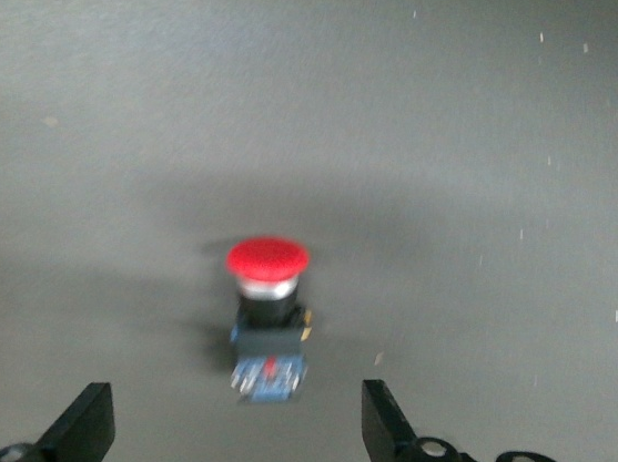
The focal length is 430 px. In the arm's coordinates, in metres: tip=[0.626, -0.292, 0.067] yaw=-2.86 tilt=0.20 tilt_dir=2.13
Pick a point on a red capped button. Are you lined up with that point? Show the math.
Red capped button: at (269, 310)
Spot straight below the gripper: (239, 348)
Offset right in the picture: about 0.014 m
Offset up in the picture: about 0.018 m
Picture right, in the arm's axes = (cos(yaw), sin(yaw)) = (cos(-2.86), sin(-2.86)) = (-0.961, -0.278)
Picture up, in the arm's axes = (-sin(yaw), cos(yaw)) = (0.278, -0.961)
Move = offset right * picture right + offset up * picture up = 0.014 * (-0.961, -0.278) + 0.018 * (0.278, -0.961) = (-0.008, -0.021) m
Goal = tip + move = (0.626, -0.292) + (-0.008, -0.021) = (0.618, -0.313) m
Distance to move = sqrt((-0.008)^2 + (-0.021)^2) = 0.022 m
Lined up (within 0.02 m)? 0.022 >= 0.02, so no
